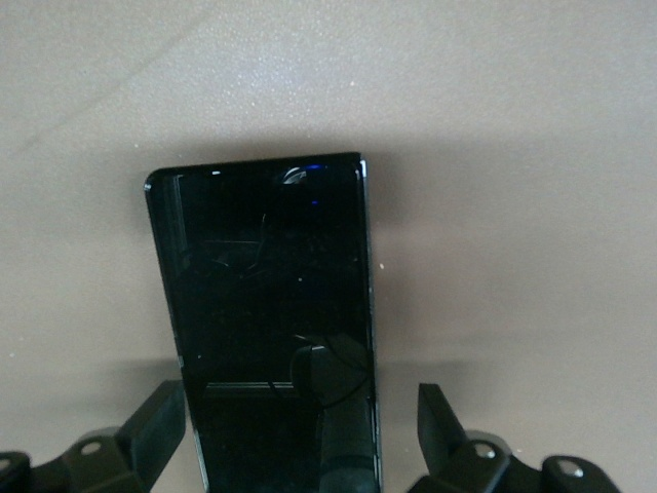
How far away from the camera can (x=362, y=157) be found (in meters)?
0.122

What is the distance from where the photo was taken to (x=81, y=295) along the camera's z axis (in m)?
0.145

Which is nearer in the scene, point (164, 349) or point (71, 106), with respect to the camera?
point (71, 106)

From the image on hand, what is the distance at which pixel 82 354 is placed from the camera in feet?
0.498

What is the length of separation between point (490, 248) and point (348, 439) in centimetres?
8.8

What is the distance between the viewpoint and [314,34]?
0.402 ft

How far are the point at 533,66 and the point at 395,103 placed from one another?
0.046 m

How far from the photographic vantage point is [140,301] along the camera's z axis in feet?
0.479

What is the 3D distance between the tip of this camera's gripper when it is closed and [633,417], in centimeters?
13.9

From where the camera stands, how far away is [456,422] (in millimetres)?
118

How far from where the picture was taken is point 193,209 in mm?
124

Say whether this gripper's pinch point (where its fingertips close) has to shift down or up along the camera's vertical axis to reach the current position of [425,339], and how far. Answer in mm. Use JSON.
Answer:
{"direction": "up", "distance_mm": 24}

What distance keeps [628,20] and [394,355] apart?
13.6 centimetres

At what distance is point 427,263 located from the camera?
0.475 feet

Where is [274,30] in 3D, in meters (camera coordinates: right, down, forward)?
(-0.017, -0.067, 0.122)

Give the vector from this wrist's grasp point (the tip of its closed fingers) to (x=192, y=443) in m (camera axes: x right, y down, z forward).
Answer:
(-0.047, 0.022, 0.000)

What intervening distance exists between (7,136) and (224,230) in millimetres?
78

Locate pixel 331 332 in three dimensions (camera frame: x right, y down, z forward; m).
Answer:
(0.000, 0.029, 0.136)

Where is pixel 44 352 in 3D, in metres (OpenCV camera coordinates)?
(-0.110, 0.040, 0.151)

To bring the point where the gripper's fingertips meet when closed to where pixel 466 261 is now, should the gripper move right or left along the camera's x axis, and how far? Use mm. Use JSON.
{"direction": "right", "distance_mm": 60}

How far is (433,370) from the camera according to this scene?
0.157 metres

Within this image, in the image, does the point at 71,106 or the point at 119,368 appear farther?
the point at 119,368

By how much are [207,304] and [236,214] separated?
3.3 cm

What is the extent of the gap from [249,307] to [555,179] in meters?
0.114

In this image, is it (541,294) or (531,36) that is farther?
(541,294)
